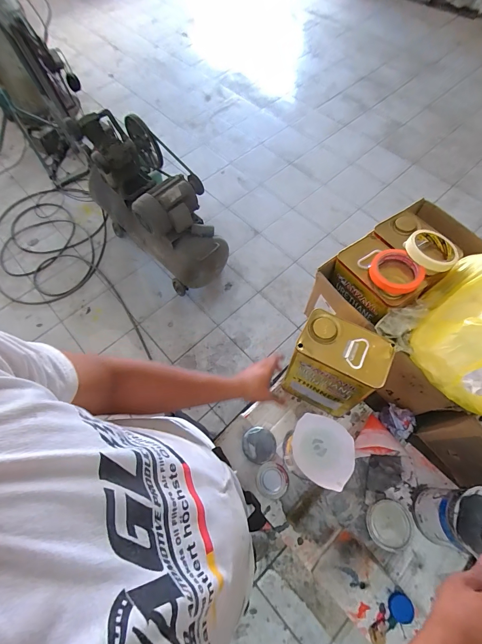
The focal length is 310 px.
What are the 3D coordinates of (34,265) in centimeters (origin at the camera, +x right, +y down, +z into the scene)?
(-116.9, -31.9, 173.9)

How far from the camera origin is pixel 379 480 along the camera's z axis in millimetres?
692

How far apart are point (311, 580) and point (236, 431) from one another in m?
0.87

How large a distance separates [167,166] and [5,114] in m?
1.40

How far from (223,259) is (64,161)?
4.446ft

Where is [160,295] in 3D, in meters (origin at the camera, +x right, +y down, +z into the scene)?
(-0.446, -0.145, 1.711)

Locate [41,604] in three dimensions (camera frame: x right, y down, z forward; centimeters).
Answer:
(-11.1, 15.7, 17.1)

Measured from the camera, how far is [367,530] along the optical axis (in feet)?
2.15

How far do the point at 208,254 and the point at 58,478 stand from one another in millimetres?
1262

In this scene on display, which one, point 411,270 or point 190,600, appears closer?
point 190,600

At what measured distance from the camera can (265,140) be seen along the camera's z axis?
2242 mm

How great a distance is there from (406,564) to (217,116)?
8.919ft

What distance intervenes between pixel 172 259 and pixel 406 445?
1153 mm

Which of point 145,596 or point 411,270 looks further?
point 411,270

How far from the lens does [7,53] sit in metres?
1.41

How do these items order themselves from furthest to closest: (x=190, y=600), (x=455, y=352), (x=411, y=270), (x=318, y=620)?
1. (x=318, y=620)
2. (x=411, y=270)
3. (x=455, y=352)
4. (x=190, y=600)

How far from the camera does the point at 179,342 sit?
1.68 m

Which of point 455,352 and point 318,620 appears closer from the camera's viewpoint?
point 455,352

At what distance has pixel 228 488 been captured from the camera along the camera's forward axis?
416 millimetres

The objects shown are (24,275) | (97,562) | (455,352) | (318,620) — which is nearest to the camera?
(97,562)

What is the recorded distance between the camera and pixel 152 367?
48.1cm

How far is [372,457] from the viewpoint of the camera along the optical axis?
2.344 ft

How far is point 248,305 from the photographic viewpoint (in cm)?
167.5
